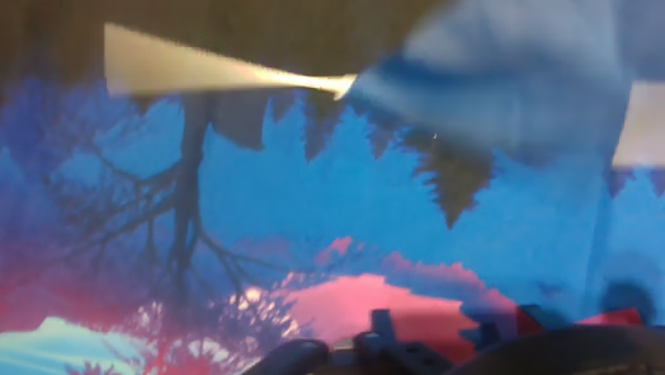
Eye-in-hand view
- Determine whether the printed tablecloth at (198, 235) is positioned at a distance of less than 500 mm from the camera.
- yep
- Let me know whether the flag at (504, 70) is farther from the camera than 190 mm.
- yep
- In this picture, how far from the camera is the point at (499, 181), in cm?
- 31.5 cm
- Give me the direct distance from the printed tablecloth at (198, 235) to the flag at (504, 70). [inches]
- 7.9 in
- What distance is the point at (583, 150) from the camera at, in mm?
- 309 mm
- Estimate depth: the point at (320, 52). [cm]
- 33.5 cm
